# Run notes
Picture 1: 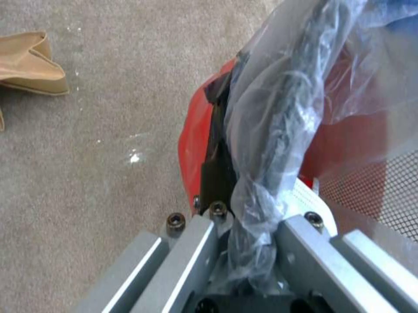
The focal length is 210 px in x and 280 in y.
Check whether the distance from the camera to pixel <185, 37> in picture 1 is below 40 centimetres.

no

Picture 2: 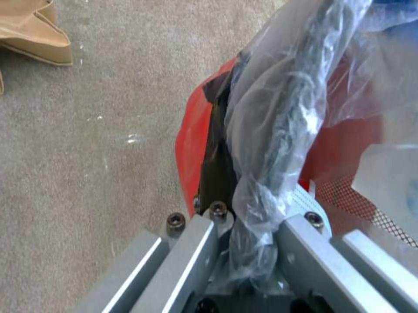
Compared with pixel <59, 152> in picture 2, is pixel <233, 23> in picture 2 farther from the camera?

yes

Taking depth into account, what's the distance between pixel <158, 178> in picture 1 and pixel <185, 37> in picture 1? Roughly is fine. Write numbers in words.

twenty-five centimetres

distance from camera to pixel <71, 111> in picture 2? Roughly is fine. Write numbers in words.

thirty-five centimetres

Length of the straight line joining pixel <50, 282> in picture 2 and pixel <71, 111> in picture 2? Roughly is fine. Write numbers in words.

twenty centimetres

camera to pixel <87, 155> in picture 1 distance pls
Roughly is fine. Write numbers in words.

thirty-seven centimetres

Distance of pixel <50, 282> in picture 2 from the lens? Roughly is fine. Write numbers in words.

thirty centimetres

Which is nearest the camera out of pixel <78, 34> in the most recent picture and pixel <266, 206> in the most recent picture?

pixel <266, 206> in the most recent picture

